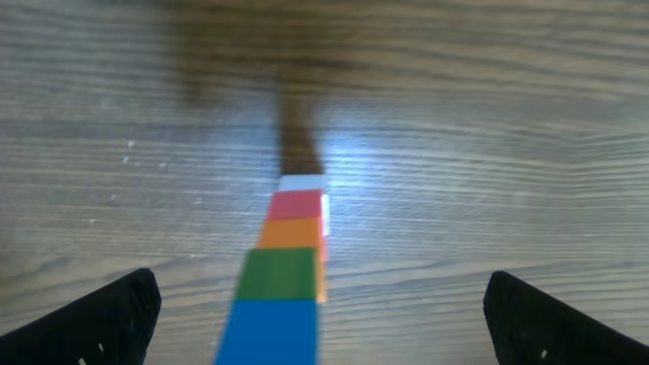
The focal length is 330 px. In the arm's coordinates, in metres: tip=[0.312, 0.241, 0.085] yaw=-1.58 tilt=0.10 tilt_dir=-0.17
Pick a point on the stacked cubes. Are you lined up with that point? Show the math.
Stacked cubes: pixel (289, 269)
Going straight down, the gripper lands at: (324, 228)
Gap right in the picture ≈ -0.012 m
Gap up in the picture ≈ -0.004 m
Picture right, in the arm's axes = (cos(yaw), sin(yaw)) = (cos(-1.58), sin(-1.58)) = (-0.009, -1.000)
Picture up, in the arm's axes = (-sin(yaw), cos(yaw)) = (1.000, -0.009)
Move = gap right × picture right + gap up × picture up = -0.012 × (-0.009, -1.000) + (-0.004) × (1.000, -0.009) = (-0.004, 0.012) m
Goal = tip + move = (0.312, 0.241) + (-0.004, 0.012) = (0.308, 0.253) m
Distance to move = √((-0.004)² + 0.012²) = 0.013 m
Lined up (within 0.02 m)? 0.013 < 0.02, so yes
